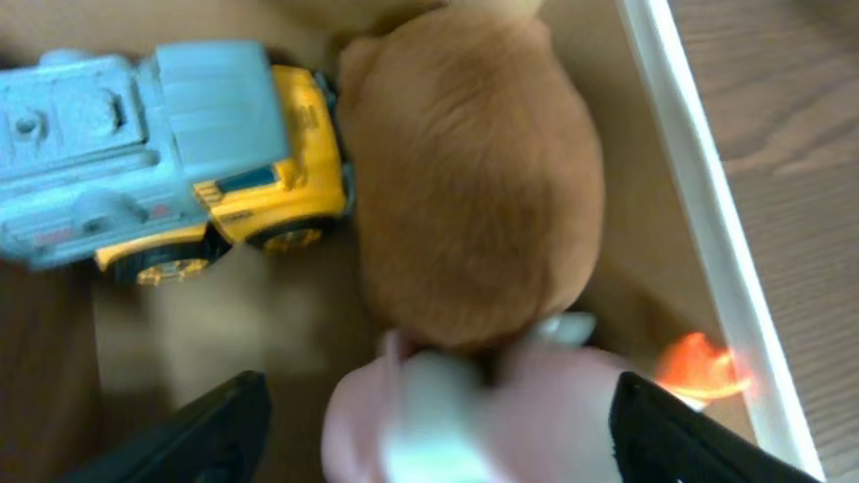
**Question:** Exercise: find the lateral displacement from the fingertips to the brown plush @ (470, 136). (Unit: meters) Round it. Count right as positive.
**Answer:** 0.01

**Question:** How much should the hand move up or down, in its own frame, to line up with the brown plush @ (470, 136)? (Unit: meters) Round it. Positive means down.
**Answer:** -0.05

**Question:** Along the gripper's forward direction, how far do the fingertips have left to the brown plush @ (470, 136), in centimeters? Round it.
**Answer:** 4

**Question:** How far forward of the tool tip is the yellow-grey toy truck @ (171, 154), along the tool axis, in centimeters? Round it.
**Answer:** 4

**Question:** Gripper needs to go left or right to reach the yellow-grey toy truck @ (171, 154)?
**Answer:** left

